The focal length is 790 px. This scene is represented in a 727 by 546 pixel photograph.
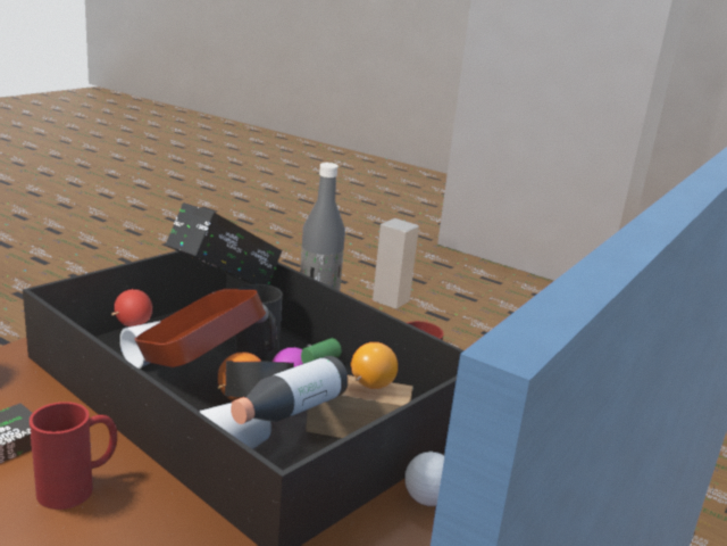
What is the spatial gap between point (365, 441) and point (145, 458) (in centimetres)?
31.1

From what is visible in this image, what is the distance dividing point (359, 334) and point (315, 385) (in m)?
0.279

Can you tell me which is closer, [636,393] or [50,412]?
[636,393]

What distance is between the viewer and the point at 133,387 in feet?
3.426

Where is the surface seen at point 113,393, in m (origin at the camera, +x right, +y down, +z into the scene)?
(-0.346, 0.166, 1.089)

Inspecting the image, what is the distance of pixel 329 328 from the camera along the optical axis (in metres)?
1.348

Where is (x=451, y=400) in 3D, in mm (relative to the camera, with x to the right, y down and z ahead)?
(122, 177, 1093)

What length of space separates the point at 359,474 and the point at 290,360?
0.279 metres

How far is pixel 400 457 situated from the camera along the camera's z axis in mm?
1039

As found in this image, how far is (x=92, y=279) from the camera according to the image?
1.297m

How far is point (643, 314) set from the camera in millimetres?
311

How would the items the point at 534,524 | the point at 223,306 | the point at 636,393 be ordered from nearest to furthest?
1. the point at 534,524
2. the point at 636,393
3. the point at 223,306

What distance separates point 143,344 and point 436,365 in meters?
0.442

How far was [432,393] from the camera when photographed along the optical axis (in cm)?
104.7

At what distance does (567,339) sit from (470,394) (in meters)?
0.035

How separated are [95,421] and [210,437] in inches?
5.87

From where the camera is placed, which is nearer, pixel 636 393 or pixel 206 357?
pixel 636 393

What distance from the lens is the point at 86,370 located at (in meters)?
1.128

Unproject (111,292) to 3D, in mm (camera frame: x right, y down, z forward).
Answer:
(-427, 34, 1335)

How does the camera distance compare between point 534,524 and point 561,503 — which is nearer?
point 534,524

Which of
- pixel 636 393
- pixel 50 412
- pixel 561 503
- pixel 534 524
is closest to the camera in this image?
pixel 534 524

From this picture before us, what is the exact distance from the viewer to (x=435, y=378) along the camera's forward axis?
1208 millimetres

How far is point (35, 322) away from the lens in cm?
121.1
